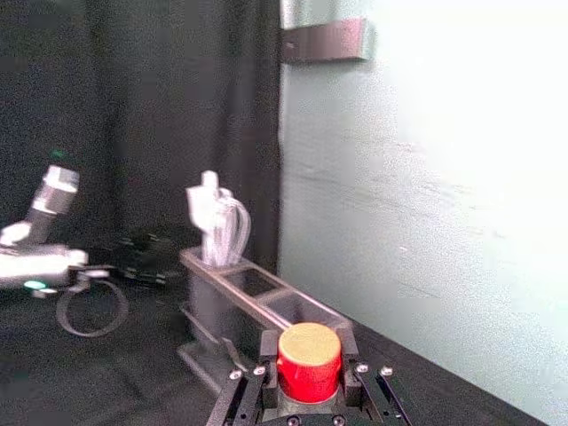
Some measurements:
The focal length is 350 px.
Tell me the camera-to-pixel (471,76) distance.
In this image, the depth of pixel (471,76) is roughly 68.1 cm.
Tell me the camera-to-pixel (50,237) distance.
In this image, the depth of pixel (50,237) is roughly 83.8 cm.
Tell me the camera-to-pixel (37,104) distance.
In this image, the depth of pixel (37,104) is roughly 73.7 cm.
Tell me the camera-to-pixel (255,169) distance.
In this image, the depth of pixel (255,169) is roughly 106.7 cm.
